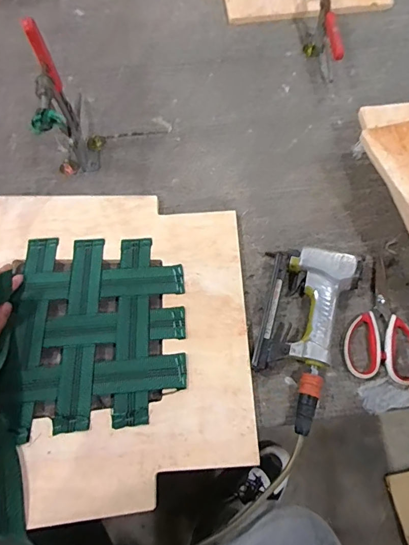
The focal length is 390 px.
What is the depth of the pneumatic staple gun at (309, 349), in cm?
54.1
